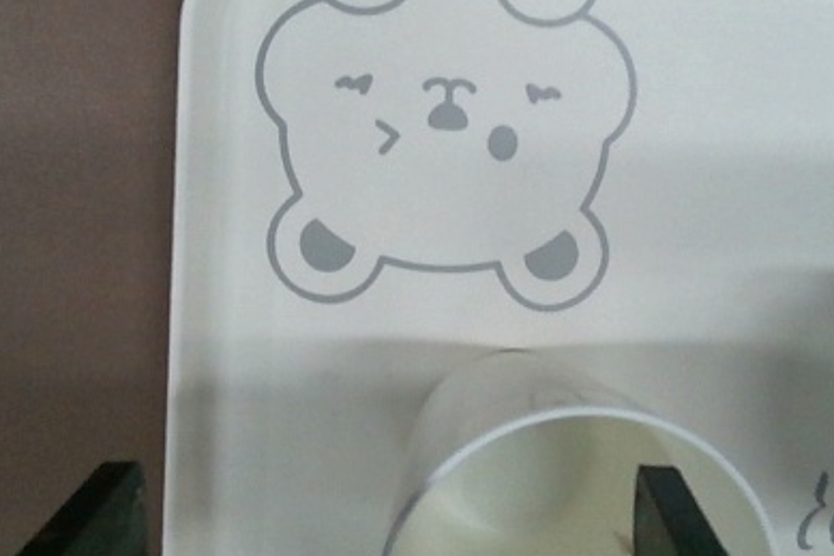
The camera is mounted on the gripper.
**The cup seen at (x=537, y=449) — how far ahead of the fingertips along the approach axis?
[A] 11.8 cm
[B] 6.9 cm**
B

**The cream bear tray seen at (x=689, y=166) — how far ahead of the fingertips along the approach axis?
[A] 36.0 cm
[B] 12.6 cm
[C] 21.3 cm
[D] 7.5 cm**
D

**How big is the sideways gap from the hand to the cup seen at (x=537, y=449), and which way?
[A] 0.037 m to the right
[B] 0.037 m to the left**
A

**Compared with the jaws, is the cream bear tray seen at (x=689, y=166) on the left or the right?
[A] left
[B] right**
B

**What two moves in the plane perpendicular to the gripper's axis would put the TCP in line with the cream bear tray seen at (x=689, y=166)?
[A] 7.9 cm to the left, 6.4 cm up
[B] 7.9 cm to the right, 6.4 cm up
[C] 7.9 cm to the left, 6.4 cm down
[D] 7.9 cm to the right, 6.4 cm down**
B

